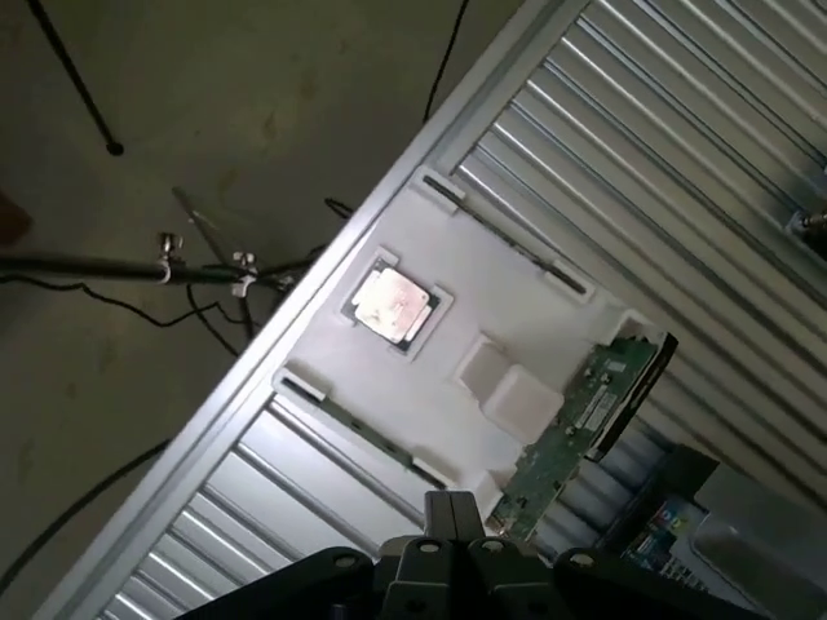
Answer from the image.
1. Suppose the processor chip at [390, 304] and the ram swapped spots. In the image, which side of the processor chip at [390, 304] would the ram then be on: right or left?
left
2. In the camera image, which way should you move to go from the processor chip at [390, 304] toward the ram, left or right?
right
